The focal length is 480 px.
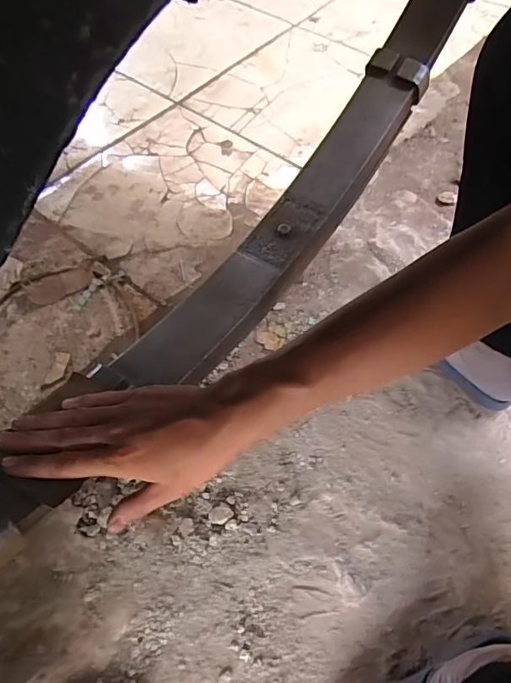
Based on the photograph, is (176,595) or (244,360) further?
(244,360)

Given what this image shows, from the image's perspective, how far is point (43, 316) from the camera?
0.804 meters

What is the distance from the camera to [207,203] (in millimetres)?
928

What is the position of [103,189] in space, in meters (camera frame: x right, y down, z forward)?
(-0.287, -0.291, 0.973)

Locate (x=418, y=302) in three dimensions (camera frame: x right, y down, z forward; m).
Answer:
(0.109, -0.026, 0.310)

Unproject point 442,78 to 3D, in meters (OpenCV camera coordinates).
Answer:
(0.428, -0.591, 1.077)

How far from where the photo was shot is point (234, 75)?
1.159 m

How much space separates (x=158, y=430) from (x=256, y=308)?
0.597 ft

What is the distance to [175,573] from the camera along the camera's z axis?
0.573 meters

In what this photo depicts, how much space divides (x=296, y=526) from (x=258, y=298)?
0.305 metres

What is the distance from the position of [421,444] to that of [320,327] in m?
0.378

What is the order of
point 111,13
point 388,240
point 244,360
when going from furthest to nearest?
point 388,240, point 244,360, point 111,13

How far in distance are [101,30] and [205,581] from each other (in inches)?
21.74

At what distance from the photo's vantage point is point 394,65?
0.573 metres

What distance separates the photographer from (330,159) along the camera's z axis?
0.564m

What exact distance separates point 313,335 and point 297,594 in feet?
1.243

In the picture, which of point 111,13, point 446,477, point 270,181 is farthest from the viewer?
point 270,181

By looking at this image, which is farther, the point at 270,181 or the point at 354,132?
the point at 270,181

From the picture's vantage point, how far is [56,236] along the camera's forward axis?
908 millimetres

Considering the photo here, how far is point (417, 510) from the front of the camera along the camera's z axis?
0.592 metres

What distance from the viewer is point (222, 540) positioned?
0.590 meters

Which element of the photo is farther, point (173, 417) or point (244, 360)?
point (244, 360)

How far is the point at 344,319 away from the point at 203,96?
97.4cm
